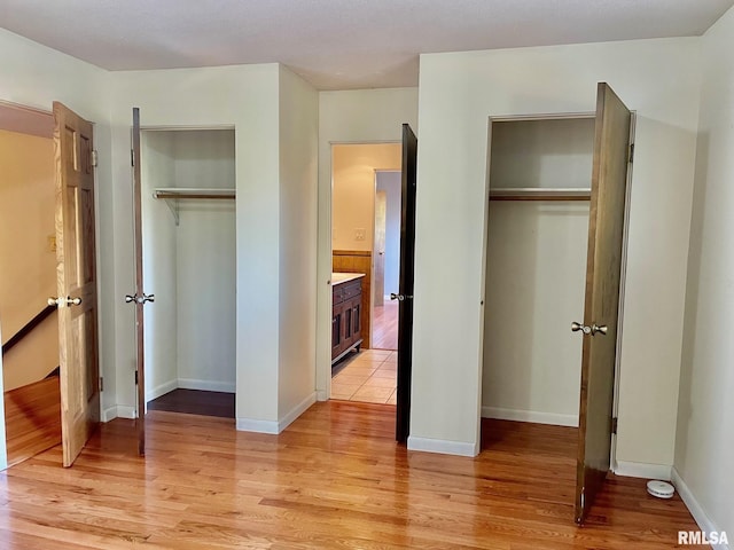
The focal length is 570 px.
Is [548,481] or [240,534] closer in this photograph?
[240,534]

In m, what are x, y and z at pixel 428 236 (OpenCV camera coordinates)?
(0.38, -0.24, 3.53)

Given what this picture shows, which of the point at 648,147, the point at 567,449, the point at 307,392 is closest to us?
the point at 648,147

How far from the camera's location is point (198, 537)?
256 cm

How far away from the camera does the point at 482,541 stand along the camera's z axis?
257cm

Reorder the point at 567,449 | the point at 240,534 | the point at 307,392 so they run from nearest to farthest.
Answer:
the point at 240,534 < the point at 567,449 < the point at 307,392

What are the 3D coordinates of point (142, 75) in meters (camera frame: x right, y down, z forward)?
(-1.54, -1.37, 3.93)

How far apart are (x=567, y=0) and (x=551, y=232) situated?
1805mm

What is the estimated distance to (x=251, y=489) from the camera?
120 inches

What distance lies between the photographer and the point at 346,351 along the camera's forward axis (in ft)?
19.2

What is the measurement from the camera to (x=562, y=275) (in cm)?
409

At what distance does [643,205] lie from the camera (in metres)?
3.15

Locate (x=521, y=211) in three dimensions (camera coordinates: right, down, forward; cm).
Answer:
(111, -46, 411)

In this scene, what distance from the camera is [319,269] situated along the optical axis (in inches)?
181

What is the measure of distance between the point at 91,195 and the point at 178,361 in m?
1.69

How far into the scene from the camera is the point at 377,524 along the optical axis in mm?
2707

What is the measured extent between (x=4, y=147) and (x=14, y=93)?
2059mm

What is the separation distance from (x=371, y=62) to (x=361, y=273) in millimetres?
3161

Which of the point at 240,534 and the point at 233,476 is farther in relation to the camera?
the point at 233,476

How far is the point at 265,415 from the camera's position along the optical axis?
3.90m

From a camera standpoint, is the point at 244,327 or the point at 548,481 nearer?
the point at 548,481

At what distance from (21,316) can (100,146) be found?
220 centimetres

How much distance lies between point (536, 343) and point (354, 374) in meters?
1.92
